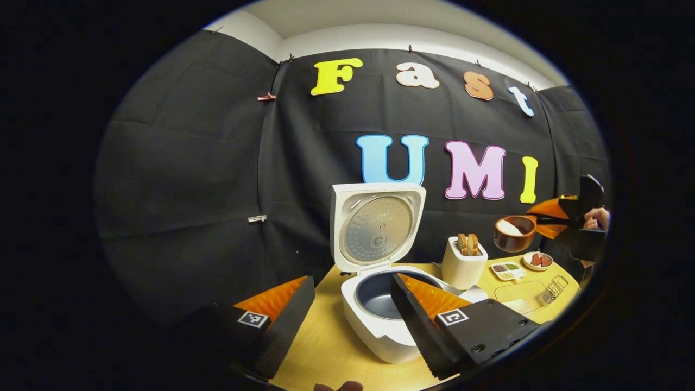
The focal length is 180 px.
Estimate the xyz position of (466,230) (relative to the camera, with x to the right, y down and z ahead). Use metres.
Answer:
(0.588, 0.182, 0.707)

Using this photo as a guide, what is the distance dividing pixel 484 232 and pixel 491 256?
7.64 inches

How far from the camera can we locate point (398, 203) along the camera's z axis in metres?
0.40

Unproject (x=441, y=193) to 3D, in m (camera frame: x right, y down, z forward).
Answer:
(0.433, -0.025, 0.726)

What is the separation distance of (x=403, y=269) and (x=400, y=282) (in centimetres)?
35.9

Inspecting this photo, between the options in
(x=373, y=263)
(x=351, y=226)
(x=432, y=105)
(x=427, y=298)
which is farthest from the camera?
(x=432, y=105)

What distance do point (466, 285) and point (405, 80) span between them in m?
1.09

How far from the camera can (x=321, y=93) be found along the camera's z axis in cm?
77.1

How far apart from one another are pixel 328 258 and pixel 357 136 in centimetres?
72.3

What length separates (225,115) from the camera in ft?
1.84

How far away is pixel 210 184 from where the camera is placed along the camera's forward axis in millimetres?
547

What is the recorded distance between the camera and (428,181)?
73.2cm

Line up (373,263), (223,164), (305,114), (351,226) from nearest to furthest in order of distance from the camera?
(351,226) < (373,263) < (223,164) < (305,114)

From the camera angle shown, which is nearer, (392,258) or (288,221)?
(392,258)

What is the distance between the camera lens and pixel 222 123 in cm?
55.6

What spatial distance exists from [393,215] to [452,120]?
683 millimetres

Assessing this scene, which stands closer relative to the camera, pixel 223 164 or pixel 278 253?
pixel 223 164

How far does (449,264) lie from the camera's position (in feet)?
1.67

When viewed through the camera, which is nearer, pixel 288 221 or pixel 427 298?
pixel 427 298

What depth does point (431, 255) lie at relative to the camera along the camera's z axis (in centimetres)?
75.8

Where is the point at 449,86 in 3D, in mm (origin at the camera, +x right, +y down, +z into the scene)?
(550, -688, 632)

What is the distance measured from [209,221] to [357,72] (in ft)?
3.64

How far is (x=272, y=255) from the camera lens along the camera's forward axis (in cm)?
85.4
